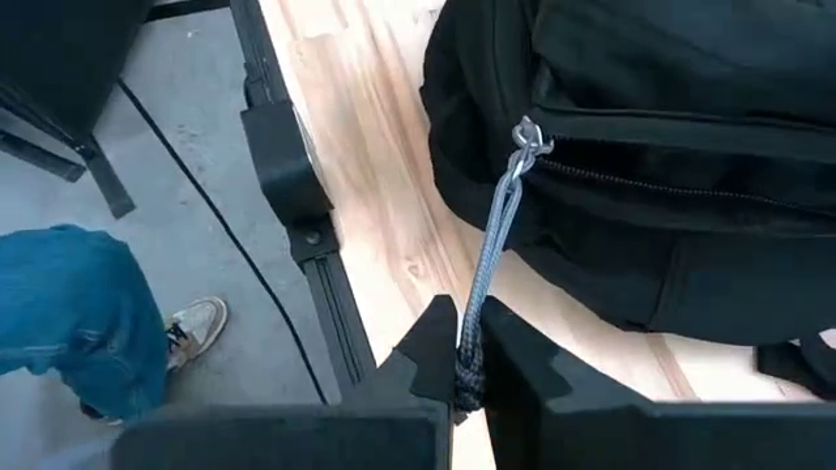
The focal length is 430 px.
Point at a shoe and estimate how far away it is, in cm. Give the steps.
Pixel: (183, 325)
Edges: (180, 311), (204, 350)
Span in pixels = sqrt((204 - 180)**2 + (350 - 311)**2) = 46 px
Actual span ~ 11.0 cm
Depth = focal length * actual span / span in pixels = 430 * 11.0 / 46 = 102.8 cm
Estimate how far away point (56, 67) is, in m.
0.953
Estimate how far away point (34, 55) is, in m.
0.902
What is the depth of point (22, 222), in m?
1.066
